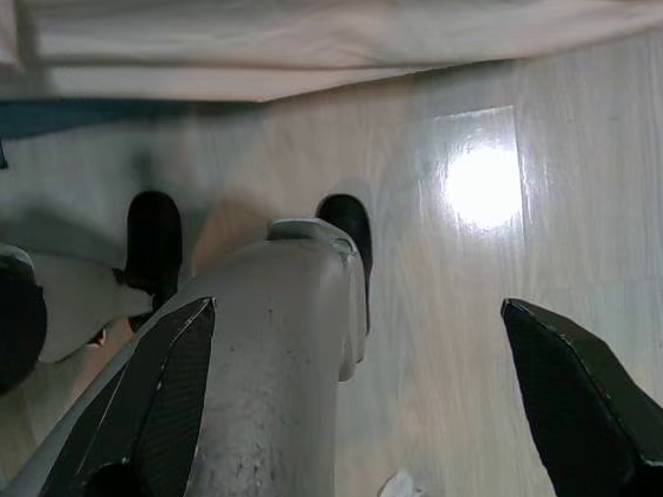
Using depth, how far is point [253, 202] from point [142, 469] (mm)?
550 mm
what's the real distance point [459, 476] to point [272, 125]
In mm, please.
521 mm
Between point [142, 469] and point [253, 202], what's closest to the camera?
Point [142, 469]
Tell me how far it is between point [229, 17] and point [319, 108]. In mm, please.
334 mm
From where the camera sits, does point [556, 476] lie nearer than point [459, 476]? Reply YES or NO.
YES
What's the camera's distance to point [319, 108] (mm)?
589 mm
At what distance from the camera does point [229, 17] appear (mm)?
260 mm
